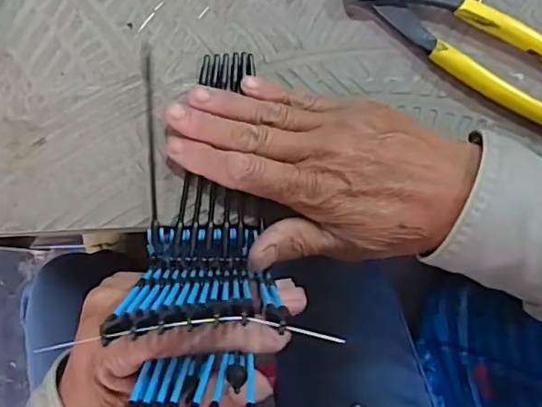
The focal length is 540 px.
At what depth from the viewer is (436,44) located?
1.034ft

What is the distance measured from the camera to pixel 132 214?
28.6 centimetres

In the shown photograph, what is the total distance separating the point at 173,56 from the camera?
30.1 centimetres

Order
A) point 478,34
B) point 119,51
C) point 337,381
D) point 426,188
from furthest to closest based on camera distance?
point 337,381 → point 478,34 → point 119,51 → point 426,188

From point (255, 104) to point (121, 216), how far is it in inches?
3.70

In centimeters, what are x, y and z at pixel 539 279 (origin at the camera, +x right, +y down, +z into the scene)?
(11.8, 3.2, 26.4)

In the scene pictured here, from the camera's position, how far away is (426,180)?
267 millimetres

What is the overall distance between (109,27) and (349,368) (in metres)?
0.350

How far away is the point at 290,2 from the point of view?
0.316 meters

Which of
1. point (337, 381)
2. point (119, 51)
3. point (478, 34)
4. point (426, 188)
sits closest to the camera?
point (426, 188)

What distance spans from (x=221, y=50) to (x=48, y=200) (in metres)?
0.129

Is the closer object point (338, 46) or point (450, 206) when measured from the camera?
point (450, 206)

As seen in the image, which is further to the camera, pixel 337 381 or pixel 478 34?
pixel 337 381

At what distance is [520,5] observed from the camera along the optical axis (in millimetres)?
335

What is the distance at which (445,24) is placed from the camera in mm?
328

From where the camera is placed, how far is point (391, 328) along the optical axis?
0.508 meters

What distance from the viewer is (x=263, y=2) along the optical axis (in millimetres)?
314

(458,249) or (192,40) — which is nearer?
(458,249)

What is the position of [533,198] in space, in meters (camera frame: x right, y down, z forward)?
(0.117, -0.004, 0.264)

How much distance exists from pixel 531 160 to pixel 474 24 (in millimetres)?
96

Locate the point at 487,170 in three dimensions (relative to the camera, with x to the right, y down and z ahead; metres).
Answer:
(0.098, -0.017, 0.263)

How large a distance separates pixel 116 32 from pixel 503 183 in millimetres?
218

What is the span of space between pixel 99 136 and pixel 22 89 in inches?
2.04
